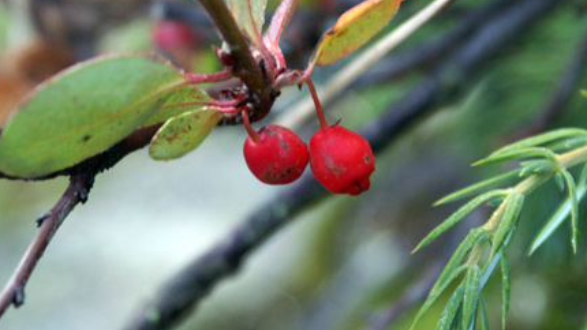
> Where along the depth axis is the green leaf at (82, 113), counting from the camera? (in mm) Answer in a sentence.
The camera sees the green leaf at (82, 113) at a depth of 107 millimetres.
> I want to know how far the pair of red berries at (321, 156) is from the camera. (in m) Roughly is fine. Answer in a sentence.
The estimated depth of the pair of red berries at (321, 156) from the camera is 0.12 metres.
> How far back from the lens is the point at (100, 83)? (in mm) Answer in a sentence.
The range from the camera to the point at (100, 83) is 106 millimetres.
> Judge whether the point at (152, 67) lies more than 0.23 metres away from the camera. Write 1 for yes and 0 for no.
0
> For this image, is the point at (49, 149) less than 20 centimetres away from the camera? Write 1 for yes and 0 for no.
1
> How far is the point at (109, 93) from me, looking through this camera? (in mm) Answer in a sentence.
In camera coordinates, the point at (109, 93) has a depth of 107 millimetres.
